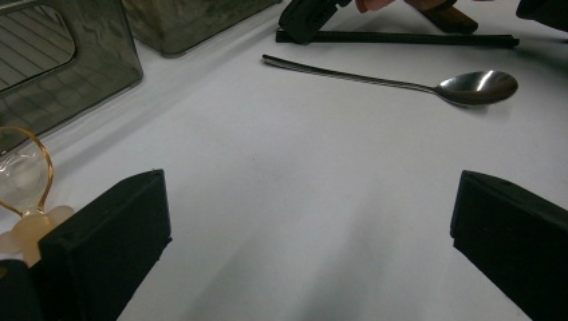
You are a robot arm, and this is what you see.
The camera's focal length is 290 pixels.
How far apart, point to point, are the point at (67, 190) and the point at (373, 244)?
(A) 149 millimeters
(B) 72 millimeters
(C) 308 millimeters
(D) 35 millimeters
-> A
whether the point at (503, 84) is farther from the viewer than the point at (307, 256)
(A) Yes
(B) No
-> A
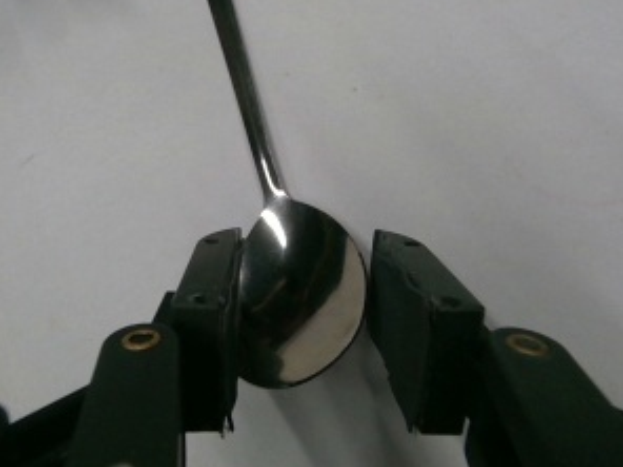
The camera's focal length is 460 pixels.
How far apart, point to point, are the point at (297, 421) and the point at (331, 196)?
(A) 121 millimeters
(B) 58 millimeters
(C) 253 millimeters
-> B
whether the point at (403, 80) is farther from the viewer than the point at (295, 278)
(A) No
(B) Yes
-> B
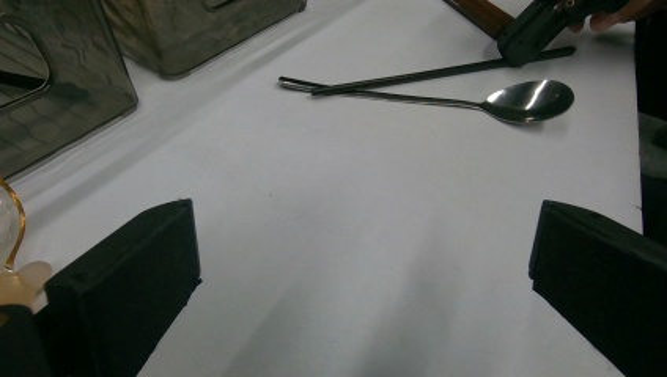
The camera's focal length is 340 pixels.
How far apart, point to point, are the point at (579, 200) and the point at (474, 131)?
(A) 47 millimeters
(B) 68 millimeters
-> B
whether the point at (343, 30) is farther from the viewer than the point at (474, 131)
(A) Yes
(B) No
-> A
